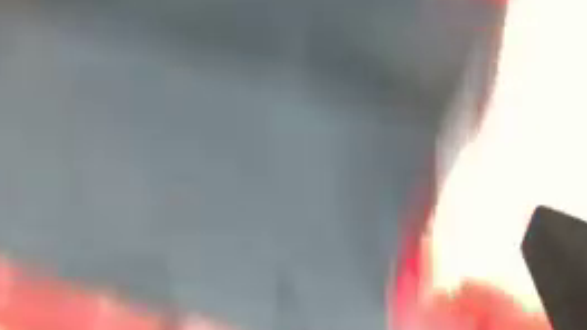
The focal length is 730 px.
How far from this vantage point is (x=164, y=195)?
0.347m

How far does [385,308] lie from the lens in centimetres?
32.7

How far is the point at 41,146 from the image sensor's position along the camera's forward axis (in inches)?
13.98

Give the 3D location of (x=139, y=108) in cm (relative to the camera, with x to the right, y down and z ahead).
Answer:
(-8.0, -2.9, 37.6)

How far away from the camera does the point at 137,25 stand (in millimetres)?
408

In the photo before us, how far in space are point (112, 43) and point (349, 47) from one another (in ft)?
0.424

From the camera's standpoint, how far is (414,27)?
17.11 inches

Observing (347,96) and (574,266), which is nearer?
(574,266)

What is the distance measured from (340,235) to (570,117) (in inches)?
5.80

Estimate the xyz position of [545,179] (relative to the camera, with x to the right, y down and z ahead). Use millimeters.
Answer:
(69, 5, 216)

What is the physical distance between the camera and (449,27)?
0.438 m

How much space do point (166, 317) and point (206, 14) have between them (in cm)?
18.6

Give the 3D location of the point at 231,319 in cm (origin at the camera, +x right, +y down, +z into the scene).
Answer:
(-2.8, 6.7, 31.4)

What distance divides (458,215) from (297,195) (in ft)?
0.421

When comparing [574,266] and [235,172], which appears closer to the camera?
[574,266]

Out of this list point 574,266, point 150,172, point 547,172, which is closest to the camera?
point 574,266

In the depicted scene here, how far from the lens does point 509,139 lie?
0.213 metres

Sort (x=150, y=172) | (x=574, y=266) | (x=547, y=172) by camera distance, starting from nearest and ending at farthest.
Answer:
(x=574, y=266), (x=547, y=172), (x=150, y=172)

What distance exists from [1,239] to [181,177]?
9.0cm

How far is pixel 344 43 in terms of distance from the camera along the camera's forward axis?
0.420 meters

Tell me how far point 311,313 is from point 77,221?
0.380ft

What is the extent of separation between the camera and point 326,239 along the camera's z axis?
0.344 m
